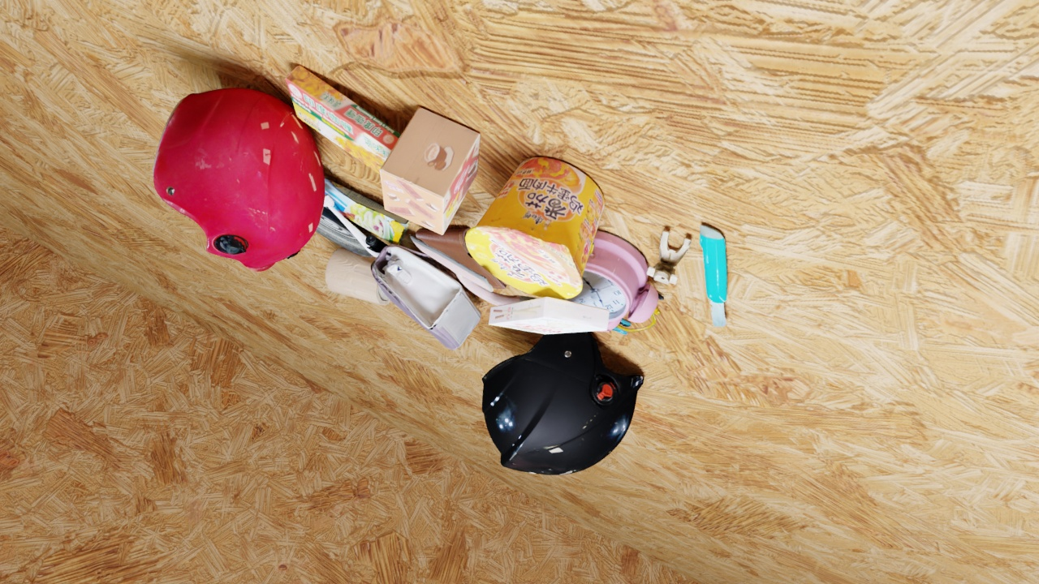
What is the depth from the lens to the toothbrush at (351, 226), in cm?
110.3
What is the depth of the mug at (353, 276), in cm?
130.7
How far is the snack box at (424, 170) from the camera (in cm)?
84.2
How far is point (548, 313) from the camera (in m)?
0.888
